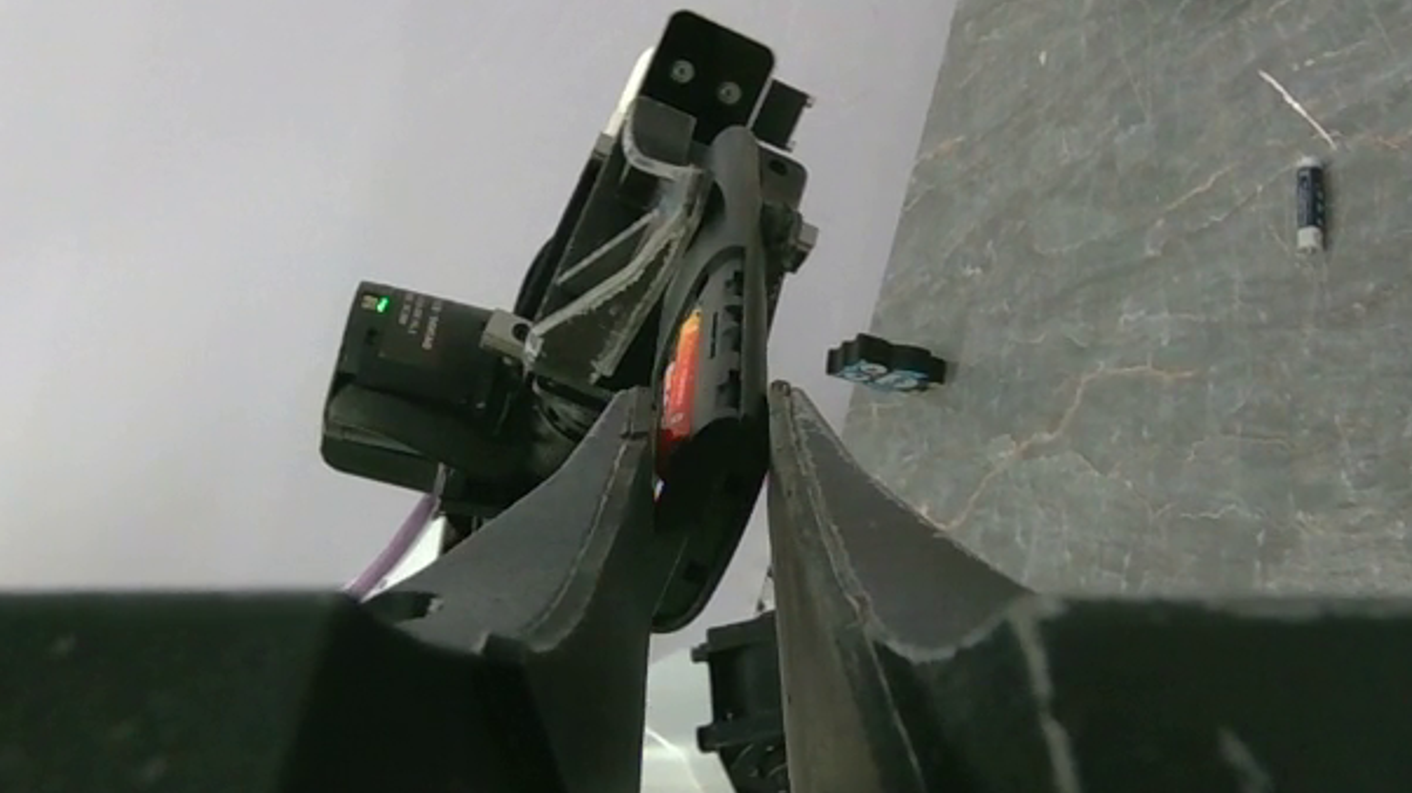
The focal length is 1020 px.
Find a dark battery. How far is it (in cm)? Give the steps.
Position in the image: (1309, 174)
Edges: (1311, 158), (1311, 252)
Apparent size = 252 - 158 = 94 px
Real size ~ 4.2 cm
Distance from the camera = focal length * real size / apparent size = 1020 * 4.2 / 94 = 45.6 cm
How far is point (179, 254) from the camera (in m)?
0.710
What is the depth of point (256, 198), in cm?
72.3
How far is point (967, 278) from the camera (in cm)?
69.0
